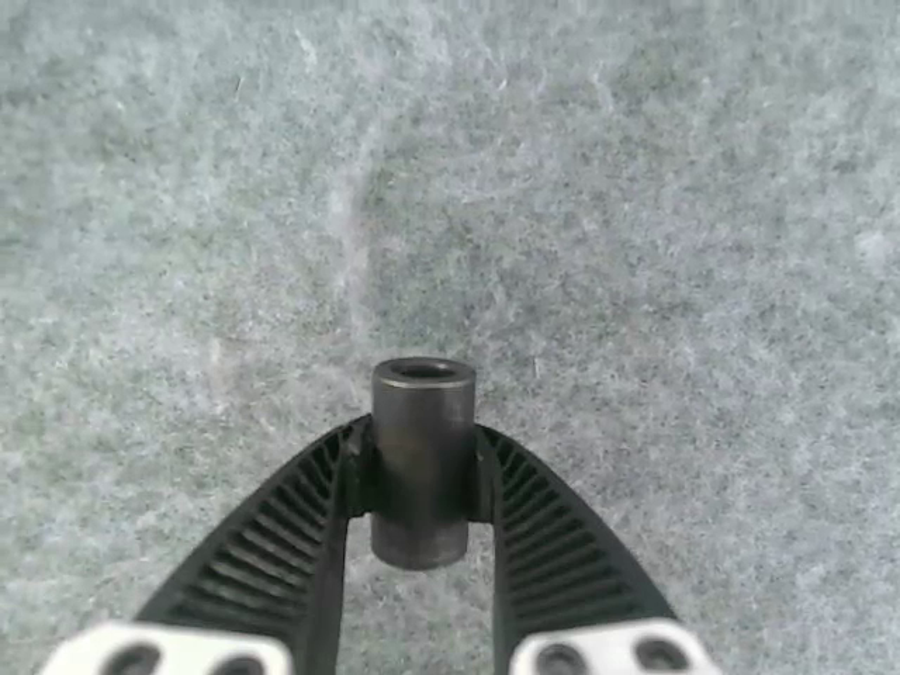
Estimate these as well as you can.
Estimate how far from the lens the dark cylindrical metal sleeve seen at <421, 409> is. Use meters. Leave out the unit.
0.116

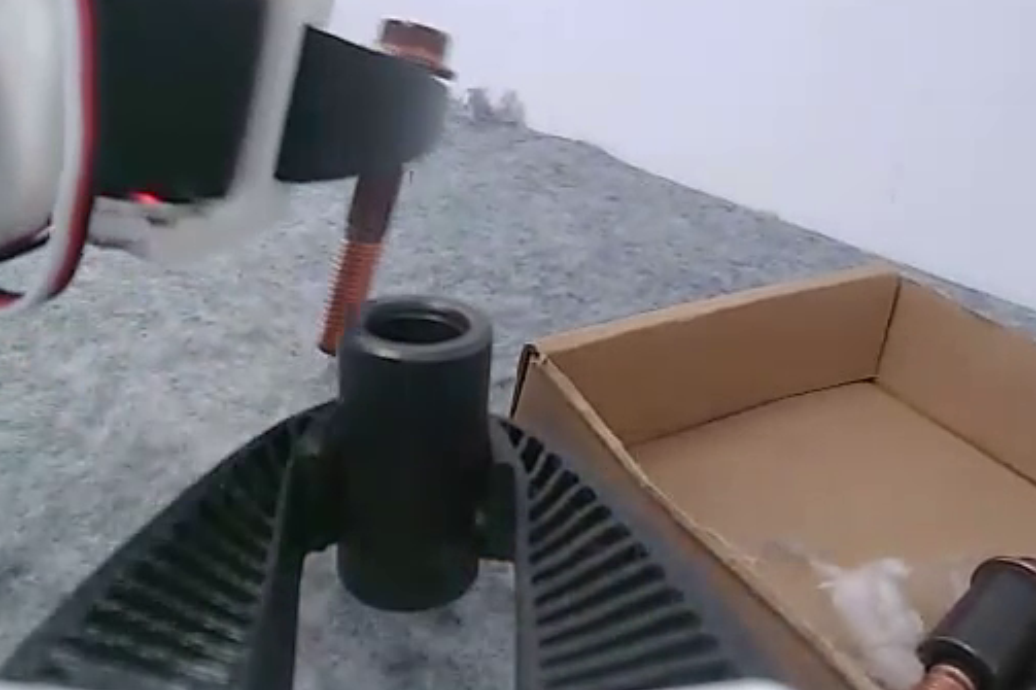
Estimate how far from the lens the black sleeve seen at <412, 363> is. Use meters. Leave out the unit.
0.108

